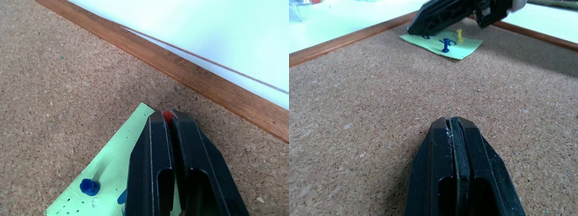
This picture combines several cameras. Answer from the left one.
Which of the red pin @ column 168, row 115 or the spot at pixel column 46, row 47 is the shorter distance from the camera?

Between the spot at pixel column 46, row 47 and the red pin @ column 168, row 115, the nearer to the camera turns out to be the red pin @ column 168, row 115.

Tell me how far it is between the red pin @ column 168, row 115 and the blue pin @ column 89, row 187.

The real-world distance between the red pin @ column 168, row 115 and the blue pin @ column 89, row 187 is approximately 53 millimetres.

Estimate depth: the green note @ column 115, row 174.

Relative to the camera, the green note @ column 115, row 174 sits at a depth of 94 millimetres.

So which is further, the blue pin @ column 89, row 187 or the spot at pixel column 52, row 102?

Of the blue pin @ column 89, row 187 and the spot at pixel column 52, row 102, the more remote from the camera is the spot at pixel column 52, row 102.

Checking: how far is the spot at pixel column 82, row 179 from my camera right now?

The range from the camera to the spot at pixel column 82, row 179 is 94 millimetres.

Measure the spot at pixel column 26, row 103 to the green note @ column 115, row 174, straight line.

A straight line from the spot at pixel column 26, row 103 to the green note @ column 115, row 174 would be 81 millimetres long.

